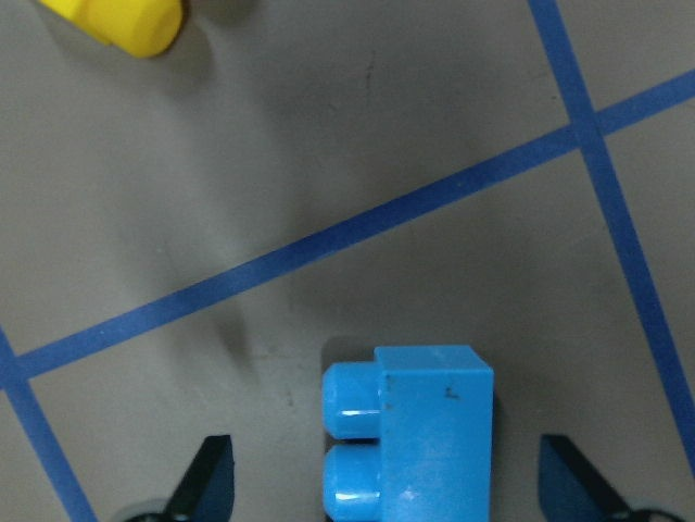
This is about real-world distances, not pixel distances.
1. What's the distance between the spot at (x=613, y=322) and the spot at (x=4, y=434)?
0.243 m
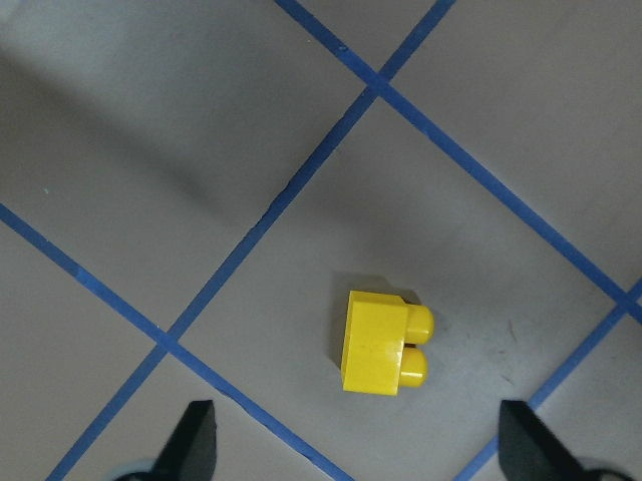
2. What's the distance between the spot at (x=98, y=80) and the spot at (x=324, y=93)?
0.154 m
